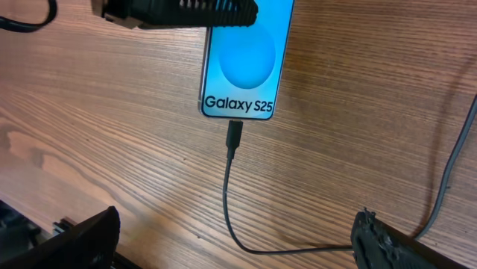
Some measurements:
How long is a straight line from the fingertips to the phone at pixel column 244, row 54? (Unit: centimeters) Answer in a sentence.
The phone at pixel column 244, row 54 sits 13.0 centimeters from the gripper's fingertips.
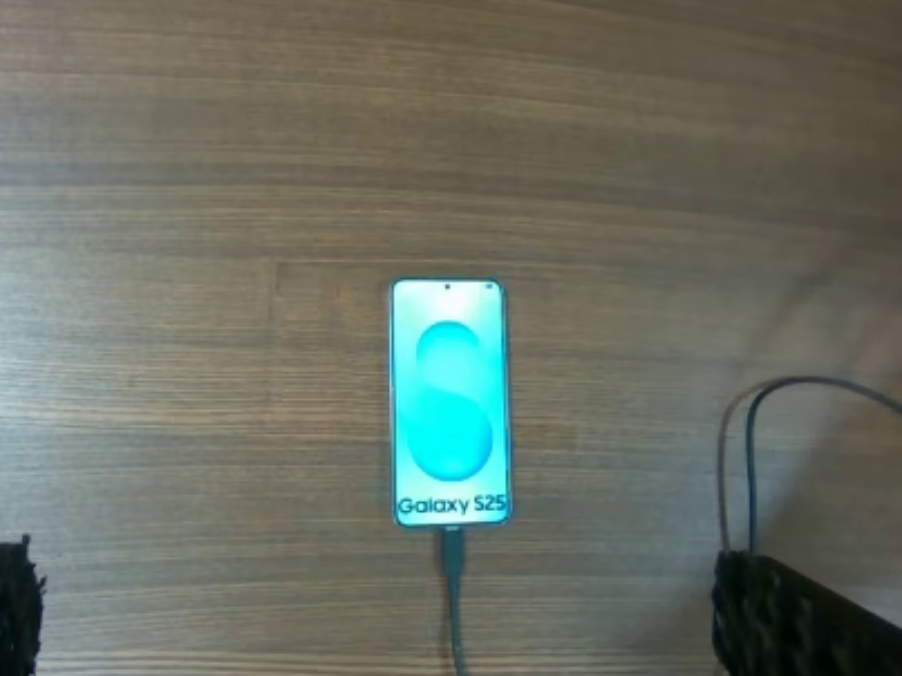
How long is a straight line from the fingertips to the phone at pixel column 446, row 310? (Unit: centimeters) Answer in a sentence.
The phone at pixel column 446, row 310 sits 34.6 centimeters from the gripper's fingertips.
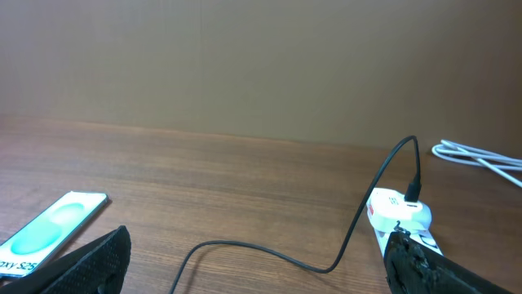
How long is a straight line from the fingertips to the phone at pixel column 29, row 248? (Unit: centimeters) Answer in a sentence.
The phone at pixel column 29, row 248 sits 35.2 centimeters from the gripper's fingertips.
